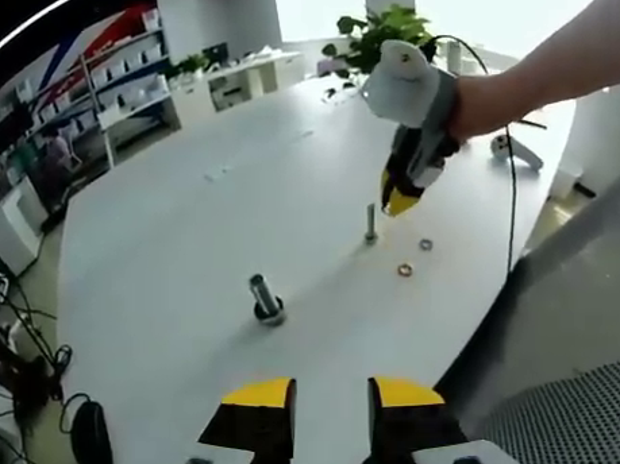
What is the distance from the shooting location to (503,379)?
0.21 metres

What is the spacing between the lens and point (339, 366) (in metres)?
0.27

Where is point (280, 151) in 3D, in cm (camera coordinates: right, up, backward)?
(-7.2, 19.3, -66.9)

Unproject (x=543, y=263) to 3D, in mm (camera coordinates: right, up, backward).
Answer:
(309, -36, -286)

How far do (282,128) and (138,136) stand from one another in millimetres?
4710

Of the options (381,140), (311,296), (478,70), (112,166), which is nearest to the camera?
(311,296)

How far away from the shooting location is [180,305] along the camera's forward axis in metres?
0.36

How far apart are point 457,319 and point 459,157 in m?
0.41

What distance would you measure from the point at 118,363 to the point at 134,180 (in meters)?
0.62

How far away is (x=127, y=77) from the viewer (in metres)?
3.60

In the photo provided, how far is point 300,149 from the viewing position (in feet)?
2.17

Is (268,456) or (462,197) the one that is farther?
(462,197)

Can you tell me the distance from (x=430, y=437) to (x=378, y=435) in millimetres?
15

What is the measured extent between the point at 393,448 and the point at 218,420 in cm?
5.4

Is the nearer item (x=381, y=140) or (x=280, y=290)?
(x=280, y=290)

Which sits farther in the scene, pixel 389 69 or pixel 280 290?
pixel 280 290

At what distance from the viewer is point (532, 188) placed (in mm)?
437

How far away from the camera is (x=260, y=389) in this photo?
9.4 centimetres

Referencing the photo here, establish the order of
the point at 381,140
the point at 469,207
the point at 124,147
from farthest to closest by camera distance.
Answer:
the point at 124,147, the point at 381,140, the point at 469,207

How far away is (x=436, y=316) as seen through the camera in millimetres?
290

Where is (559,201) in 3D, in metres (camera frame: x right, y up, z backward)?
(1.775, 0.261, -1.463)

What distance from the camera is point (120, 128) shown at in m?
3.97

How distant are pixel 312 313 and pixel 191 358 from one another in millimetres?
159
